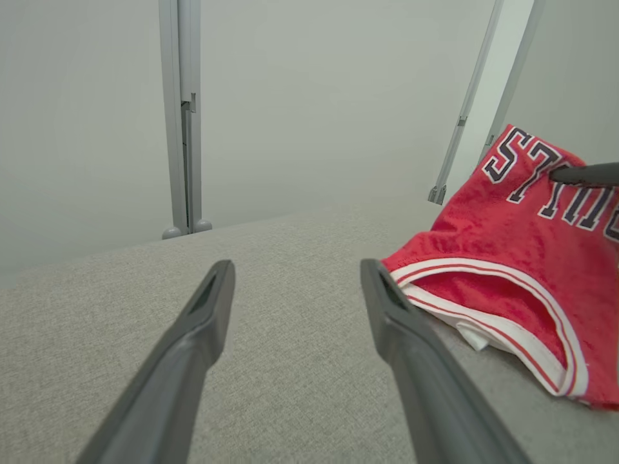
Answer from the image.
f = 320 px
> What's the distance from my viewpoint to the spot at (428, 59)? Give it in inches. Number only.
36.1
> Please determine how far apart the spot at (349, 132) and the spot at (428, 59) are. Give it in inches. Number only.
13.4
> Say how much deeper the spot at (349, 132) sits than the spot at (512, 197). Give it in inches. Number only.
22.3
> Is the spot at (9, 447) more distant from the camera than 10 in?
no
> please estimate depth for the spot at (554, 44)
Give it in inches. Number only.
31.2
